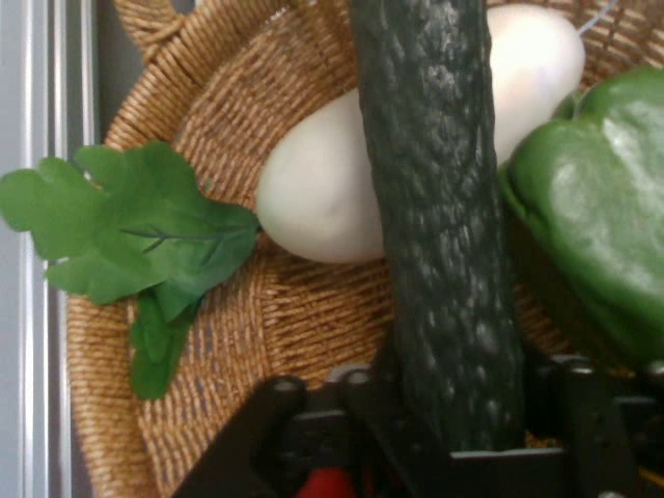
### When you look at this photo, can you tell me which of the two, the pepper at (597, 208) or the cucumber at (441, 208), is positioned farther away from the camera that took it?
The pepper

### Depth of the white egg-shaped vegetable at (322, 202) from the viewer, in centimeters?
About 21.2 cm

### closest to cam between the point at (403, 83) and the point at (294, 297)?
The point at (403, 83)

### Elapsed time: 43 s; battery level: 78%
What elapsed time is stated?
The stated elapsed time is 43 s.

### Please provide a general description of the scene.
The photo looks down at a woven wicker basket that contains several vegetables, which may be artificial. A dark green cucumber lies across a white vegetable with green leaves, and a green pepper is at the right. Dark gripper parts are visible along the bottom of the view.

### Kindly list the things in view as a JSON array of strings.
["wicker basket", "cucumber", "white vegetable with green leaves", "green pepper", "red object", "black gripper"]

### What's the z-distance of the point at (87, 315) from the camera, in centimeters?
About 21.8 cm

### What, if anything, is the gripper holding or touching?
A dark green cucumber.

